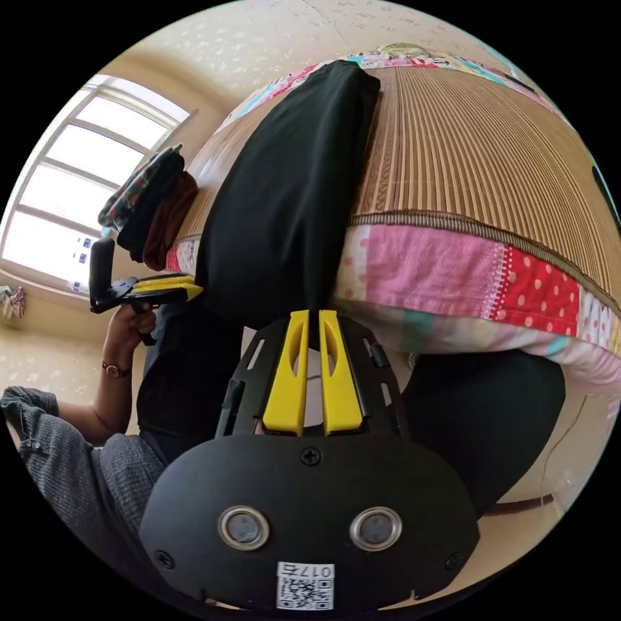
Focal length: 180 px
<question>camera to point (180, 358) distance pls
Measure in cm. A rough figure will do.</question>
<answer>It's roughly 35 centimetres from the lens.</answer>
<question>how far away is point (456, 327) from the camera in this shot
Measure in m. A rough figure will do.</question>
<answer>It's 0.14 metres away.</answer>
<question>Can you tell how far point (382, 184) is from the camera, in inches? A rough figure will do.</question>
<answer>Approximately 6 inches.</answer>
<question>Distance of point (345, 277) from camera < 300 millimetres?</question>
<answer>yes</answer>
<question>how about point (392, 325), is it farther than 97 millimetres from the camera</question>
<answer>yes</answer>
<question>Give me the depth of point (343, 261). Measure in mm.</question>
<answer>Around 173 millimetres.</answer>
